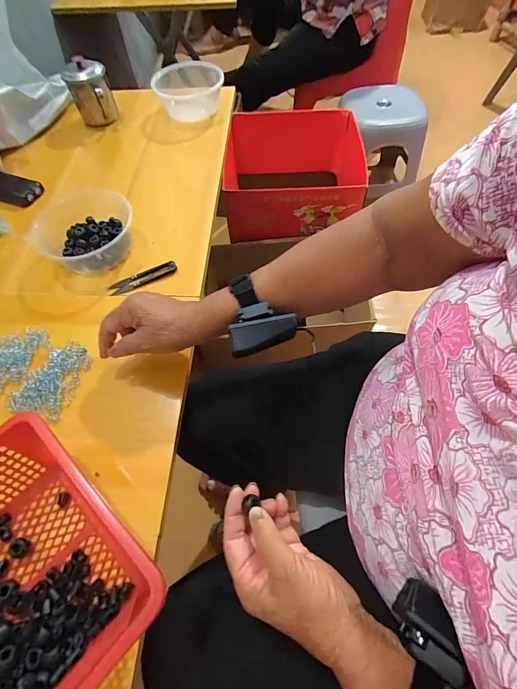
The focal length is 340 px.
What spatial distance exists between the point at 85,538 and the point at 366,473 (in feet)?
0.942

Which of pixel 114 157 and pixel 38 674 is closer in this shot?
pixel 38 674

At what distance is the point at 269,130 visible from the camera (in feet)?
3.249

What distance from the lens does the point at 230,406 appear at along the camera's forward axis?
44.1cm

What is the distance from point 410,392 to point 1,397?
0.461 metres

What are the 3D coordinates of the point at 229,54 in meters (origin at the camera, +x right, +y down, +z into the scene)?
(-0.170, -1.700, 1.973)

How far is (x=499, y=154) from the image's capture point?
20.3cm

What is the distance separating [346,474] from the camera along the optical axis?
359 millimetres

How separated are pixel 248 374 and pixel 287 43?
1272 mm

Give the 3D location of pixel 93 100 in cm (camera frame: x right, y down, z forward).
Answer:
(-31.8, -47.0, 65.0)

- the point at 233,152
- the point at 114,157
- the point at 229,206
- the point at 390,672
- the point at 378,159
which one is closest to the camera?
the point at 390,672

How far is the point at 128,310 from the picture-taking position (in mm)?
362

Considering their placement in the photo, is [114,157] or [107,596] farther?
[114,157]

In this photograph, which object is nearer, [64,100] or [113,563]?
[113,563]

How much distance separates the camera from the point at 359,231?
1.061ft

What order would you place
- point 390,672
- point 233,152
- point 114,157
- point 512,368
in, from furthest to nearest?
1. point 233,152
2. point 114,157
3. point 390,672
4. point 512,368

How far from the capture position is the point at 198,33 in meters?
1.832

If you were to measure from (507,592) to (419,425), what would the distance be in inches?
4.09

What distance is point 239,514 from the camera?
308 mm

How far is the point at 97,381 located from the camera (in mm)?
423

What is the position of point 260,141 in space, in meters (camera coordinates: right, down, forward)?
(0.005, -0.604, 1.004)

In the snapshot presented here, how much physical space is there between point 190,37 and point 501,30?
5.601ft

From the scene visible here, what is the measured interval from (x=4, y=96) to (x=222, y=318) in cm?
65.6
